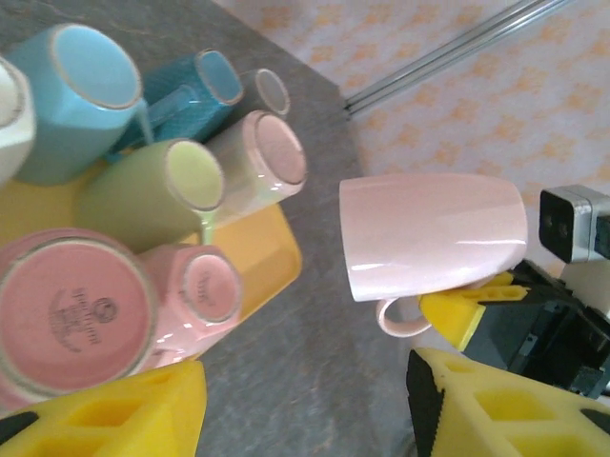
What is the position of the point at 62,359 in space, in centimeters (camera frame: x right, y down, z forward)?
(-10.2, 5.6, 16.0)

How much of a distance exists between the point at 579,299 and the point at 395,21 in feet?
2.032

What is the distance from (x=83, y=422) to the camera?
6.9 cm

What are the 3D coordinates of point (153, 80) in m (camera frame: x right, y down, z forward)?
(-0.128, -0.131, 0.327)

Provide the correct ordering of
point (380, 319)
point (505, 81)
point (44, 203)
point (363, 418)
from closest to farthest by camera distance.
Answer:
point (380, 319) < point (44, 203) < point (363, 418) < point (505, 81)

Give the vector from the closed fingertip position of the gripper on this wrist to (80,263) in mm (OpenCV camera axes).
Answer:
(-105, -19, 83)

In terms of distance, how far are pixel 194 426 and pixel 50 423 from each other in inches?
1.26

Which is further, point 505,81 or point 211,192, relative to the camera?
point 505,81

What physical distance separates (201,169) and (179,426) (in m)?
0.225

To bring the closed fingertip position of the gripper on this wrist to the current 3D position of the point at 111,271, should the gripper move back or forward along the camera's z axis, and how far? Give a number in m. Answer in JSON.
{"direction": "forward", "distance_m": 0.094}

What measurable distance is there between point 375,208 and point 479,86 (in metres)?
0.692

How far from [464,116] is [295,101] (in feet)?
1.207

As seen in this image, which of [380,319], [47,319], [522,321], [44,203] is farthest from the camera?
[44,203]

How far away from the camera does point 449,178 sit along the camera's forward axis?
22.2 centimetres

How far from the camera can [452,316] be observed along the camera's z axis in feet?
0.773

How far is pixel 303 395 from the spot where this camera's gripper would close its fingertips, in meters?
0.390

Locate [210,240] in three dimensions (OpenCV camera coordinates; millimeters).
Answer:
(-71, 9, 294)

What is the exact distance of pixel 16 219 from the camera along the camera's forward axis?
264 mm

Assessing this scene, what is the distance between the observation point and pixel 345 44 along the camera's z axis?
0.716 meters

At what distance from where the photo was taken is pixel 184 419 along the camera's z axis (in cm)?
8.0

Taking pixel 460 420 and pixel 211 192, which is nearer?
pixel 460 420

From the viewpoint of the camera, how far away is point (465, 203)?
21.2 cm

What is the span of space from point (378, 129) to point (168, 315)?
0.777m

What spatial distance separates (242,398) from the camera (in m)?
0.375

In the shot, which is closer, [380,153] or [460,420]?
[460,420]

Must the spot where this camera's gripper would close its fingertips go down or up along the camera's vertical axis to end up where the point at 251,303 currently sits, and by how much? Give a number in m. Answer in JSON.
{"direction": "down", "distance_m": 0.048}

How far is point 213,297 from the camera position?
242 millimetres
